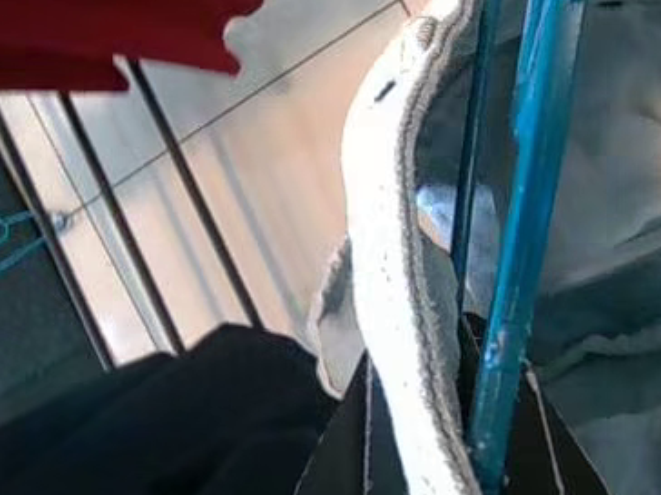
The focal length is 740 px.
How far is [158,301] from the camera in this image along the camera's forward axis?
39.58 inches

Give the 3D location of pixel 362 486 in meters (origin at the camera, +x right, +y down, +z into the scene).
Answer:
(0.003, 0.022, 0.069)

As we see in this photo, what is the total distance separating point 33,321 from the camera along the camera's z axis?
110.2cm

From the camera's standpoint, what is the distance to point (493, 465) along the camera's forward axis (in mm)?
67

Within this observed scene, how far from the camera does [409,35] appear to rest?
9.7 centimetres

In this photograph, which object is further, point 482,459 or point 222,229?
point 222,229

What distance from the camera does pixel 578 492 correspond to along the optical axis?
2.74 inches

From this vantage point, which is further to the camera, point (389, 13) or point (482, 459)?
point (389, 13)

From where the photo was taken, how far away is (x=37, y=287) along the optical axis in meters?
1.095

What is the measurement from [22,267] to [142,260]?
0.220 m

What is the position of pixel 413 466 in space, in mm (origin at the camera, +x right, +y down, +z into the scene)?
(7, 19, 65)

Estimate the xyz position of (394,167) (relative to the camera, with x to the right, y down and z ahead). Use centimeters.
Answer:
(0.7, -0.8, 7.4)

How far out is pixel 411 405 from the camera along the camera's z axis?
0.221 feet

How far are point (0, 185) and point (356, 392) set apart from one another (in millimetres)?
1135

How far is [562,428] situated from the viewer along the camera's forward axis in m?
0.076

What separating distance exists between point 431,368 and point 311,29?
0.850 metres

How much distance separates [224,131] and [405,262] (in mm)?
884

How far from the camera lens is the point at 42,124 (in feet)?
3.470

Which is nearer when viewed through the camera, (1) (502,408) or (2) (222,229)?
(1) (502,408)

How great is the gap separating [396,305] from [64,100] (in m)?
1.049

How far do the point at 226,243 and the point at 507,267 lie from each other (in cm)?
89.1
